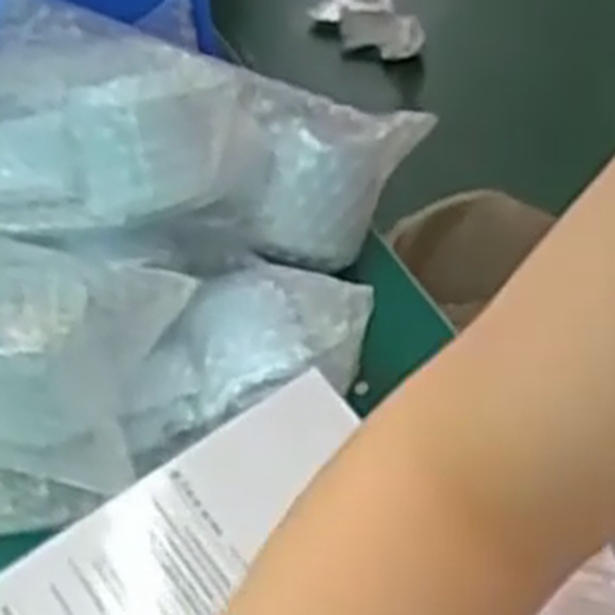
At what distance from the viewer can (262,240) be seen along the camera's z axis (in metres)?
0.61

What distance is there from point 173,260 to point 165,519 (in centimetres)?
14.6

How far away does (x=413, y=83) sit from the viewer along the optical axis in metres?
1.94

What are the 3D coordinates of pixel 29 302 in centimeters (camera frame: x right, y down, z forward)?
(-10.9, -0.2, 51.0)

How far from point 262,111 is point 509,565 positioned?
332 millimetres

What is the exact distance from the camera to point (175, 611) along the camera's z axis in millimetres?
473

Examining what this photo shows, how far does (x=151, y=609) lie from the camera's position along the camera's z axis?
18.65 inches

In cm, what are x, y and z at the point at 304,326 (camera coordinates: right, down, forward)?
(-0.1, 0.8, 55.5)

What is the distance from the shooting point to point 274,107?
61.0 cm

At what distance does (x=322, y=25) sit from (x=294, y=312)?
1382mm

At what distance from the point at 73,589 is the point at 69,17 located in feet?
0.87

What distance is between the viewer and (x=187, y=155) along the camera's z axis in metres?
0.54

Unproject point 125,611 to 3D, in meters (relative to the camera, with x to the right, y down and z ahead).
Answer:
(-0.066, 0.111, 0.473)

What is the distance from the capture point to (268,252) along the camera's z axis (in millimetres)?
612

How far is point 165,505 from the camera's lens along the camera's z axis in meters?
0.49

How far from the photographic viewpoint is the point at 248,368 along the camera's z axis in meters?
0.55

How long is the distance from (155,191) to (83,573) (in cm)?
16.5

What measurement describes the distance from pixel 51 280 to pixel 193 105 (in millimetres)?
92
